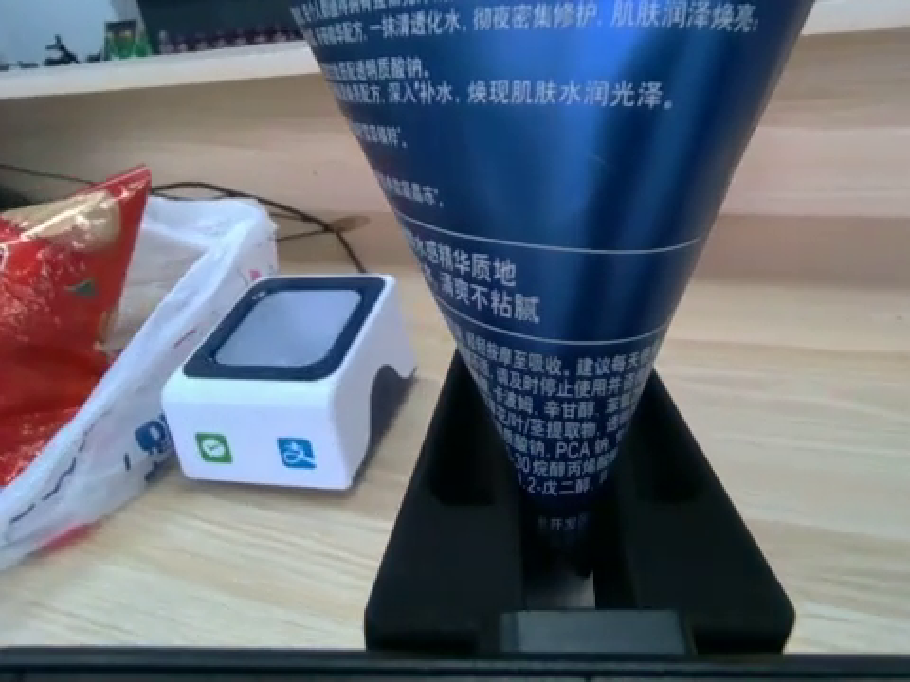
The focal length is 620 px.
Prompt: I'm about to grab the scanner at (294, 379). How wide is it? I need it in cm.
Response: Approximately 12.6 centimeters.

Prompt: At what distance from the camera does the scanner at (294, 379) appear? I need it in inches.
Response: Approximately 11.6 inches.

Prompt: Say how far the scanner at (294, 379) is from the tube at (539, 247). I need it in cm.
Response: Approximately 25.6 centimeters.

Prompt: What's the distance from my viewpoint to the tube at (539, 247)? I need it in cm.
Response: Approximately 6.0 centimeters.

